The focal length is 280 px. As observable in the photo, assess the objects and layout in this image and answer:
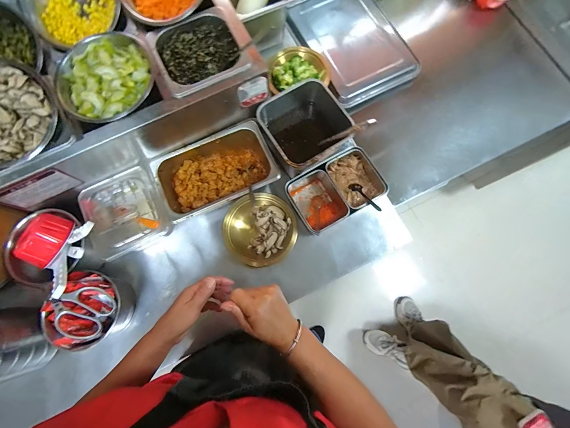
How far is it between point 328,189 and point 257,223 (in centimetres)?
20.6

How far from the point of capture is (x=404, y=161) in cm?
80.4

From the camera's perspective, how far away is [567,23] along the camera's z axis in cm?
102.0

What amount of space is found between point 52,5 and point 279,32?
508 mm

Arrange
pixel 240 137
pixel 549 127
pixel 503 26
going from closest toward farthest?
pixel 240 137 < pixel 549 127 < pixel 503 26

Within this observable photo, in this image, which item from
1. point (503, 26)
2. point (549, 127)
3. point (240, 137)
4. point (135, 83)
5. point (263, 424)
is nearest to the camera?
point (263, 424)

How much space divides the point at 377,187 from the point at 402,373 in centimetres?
105.4

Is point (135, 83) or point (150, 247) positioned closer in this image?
point (135, 83)

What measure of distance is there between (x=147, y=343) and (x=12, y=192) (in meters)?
0.389

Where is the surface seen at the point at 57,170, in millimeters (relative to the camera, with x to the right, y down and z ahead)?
(-426, -82, 519)

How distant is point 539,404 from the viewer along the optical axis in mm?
868

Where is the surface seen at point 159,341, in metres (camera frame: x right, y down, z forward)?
(-0.191, 0.194, 0.421)

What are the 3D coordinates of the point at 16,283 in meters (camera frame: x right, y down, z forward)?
(-0.617, 0.159, 0.636)

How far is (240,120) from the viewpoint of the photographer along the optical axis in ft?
2.155

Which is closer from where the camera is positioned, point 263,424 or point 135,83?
point 263,424

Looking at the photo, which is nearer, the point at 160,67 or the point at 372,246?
the point at 160,67

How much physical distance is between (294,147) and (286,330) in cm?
56.0

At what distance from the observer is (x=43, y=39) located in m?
0.542

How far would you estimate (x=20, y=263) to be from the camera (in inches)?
23.88

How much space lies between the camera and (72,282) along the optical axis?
0.551 m

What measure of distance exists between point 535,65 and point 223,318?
3.987ft

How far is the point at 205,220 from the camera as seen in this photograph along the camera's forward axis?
705mm

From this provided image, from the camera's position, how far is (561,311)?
1.364m
